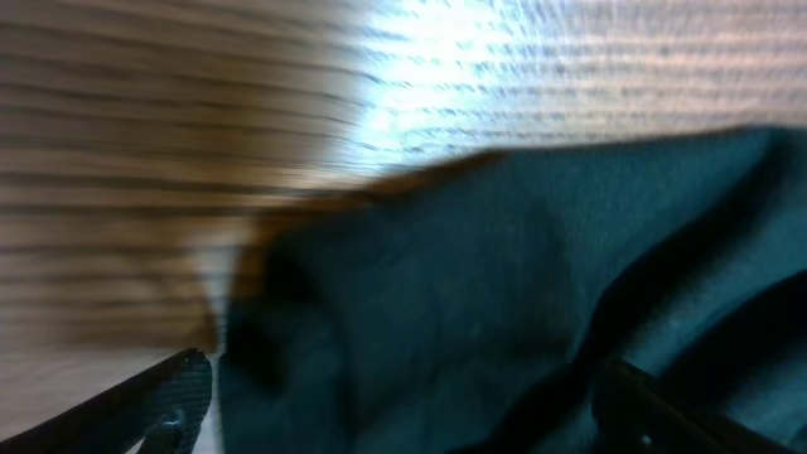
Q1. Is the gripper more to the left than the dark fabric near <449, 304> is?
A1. Yep

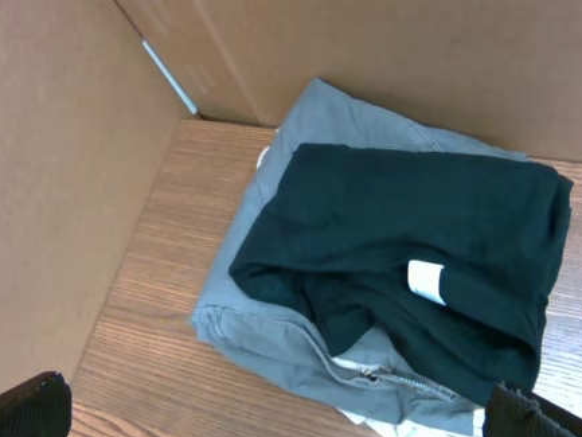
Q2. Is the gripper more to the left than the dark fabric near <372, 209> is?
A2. Yep

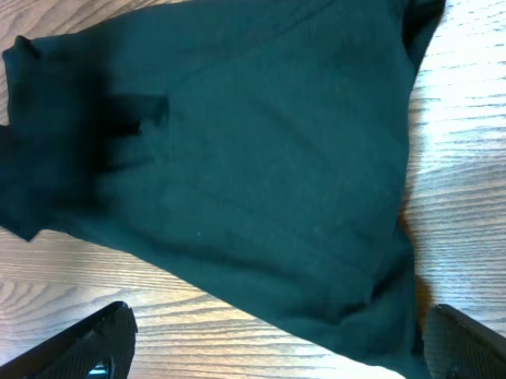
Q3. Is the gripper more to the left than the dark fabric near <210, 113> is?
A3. Nope

